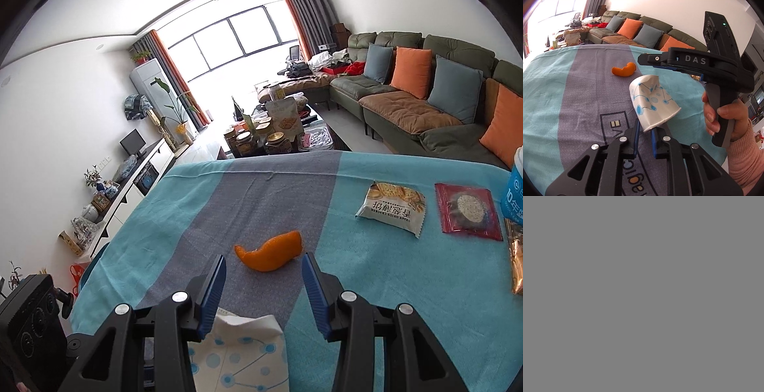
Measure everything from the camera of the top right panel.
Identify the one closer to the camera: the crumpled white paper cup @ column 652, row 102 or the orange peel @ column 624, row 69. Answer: the crumpled white paper cup
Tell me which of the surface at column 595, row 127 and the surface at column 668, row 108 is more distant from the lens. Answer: the surface at column 668, row 108
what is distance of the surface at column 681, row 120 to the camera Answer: 16.6 centimetres
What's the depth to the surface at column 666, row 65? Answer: 10.5 centimetres
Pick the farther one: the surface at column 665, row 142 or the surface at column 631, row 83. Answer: the surface at column 631, row 83
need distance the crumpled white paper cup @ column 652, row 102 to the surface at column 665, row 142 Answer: 5.9 centimetres
